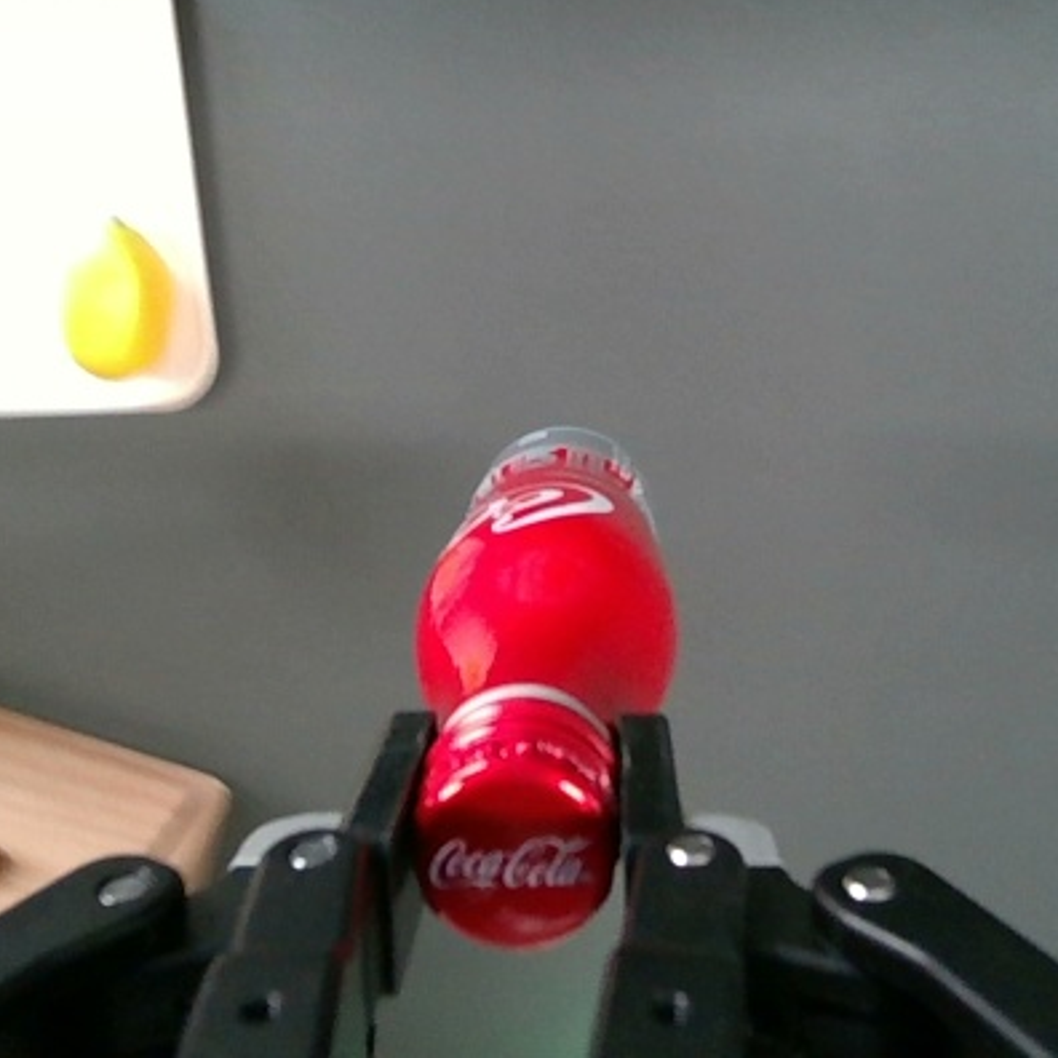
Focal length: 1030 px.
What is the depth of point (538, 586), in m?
0.174
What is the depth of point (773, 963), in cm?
9.6
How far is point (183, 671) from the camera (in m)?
0.623
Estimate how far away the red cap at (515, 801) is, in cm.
12.5
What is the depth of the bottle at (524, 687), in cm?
17.6
